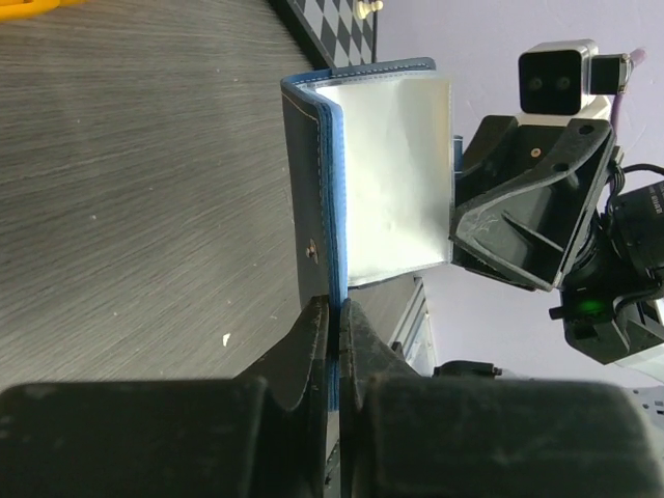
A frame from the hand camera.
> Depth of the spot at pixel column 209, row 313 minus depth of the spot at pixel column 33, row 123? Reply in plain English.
100 mm behind.
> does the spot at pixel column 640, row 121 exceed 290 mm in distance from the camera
yes
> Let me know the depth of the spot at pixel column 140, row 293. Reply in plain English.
The spot at pixel column 140, row 293 sits about 261 mm away.
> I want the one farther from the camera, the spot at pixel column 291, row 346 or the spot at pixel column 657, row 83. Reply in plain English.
The spot at pixel column 657, row 83, I'd say.
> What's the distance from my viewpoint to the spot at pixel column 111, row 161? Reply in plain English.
Roughly 249 mm.
